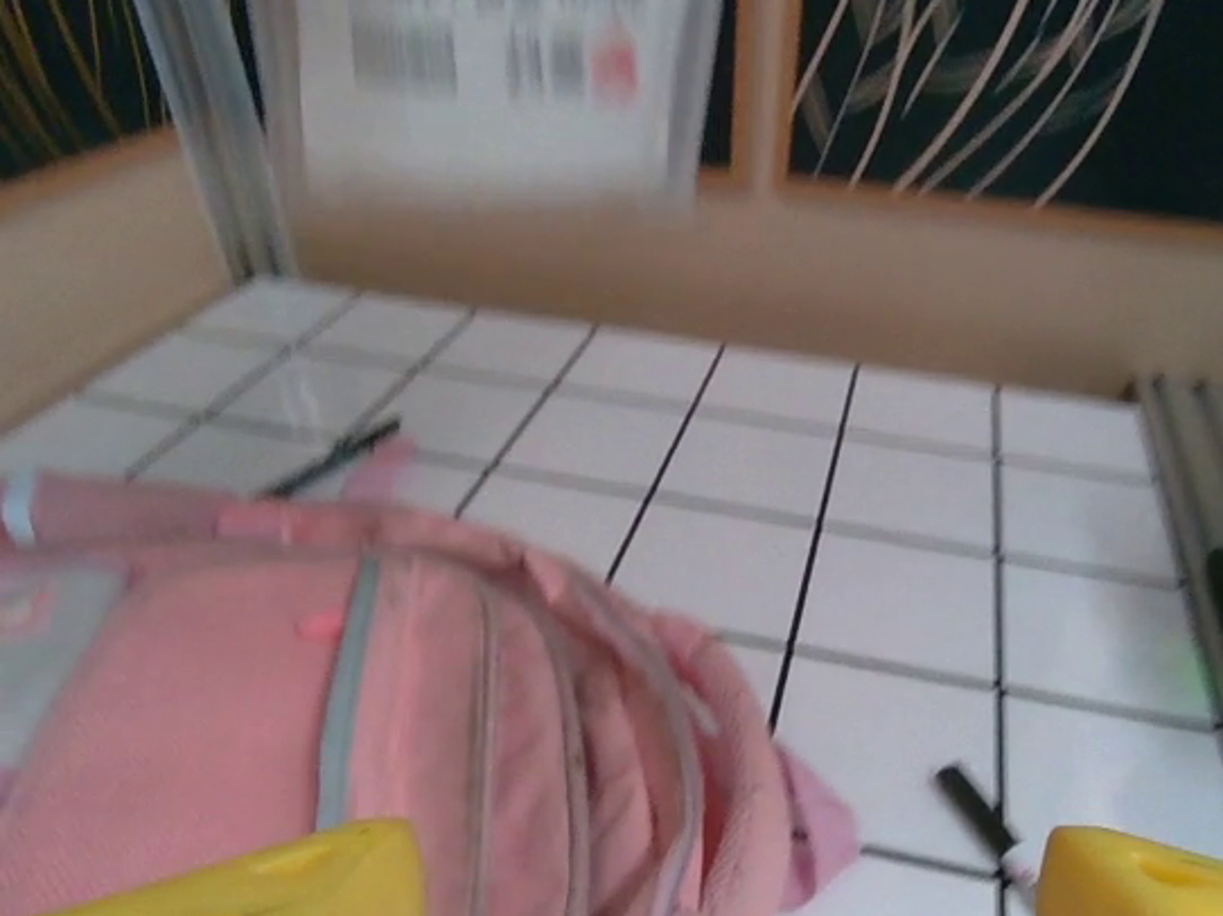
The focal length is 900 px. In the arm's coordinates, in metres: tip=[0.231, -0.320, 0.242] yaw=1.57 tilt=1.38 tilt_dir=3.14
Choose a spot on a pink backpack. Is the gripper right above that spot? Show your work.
Pink backpack: at (294, 720)
Spot straight below the gripper: below the picture
Offset right in the picture ≈ -0.143 m
Offset up in the picture ≈ 0.149 m
Picture right, in the arm's axes = (cos(yaw), sin(yaw)) = (cos(1.57), sin(1.57)) = (0.001, 1.000)
Picture up, in the arm's axes = (-sin(yaw), cos(yaw)) = (-1.000, 0.001)
Move = offset right * picture right + offset up * picture up = -0.143 * (0.001, 1.000) + 0.149 * (-1.000, 0.001) = (-0.149, -0.143) m
Goal = tip + move = (0.231, -0.320) + (-0.149, -0.143) = (0.082, -0.463) m
Length of the move = sqrt((-0.149)^2 + (-0.143)^2) = 0.207 m
Lined up (within 0.02 m)? 0.207 >= 0.02, so no
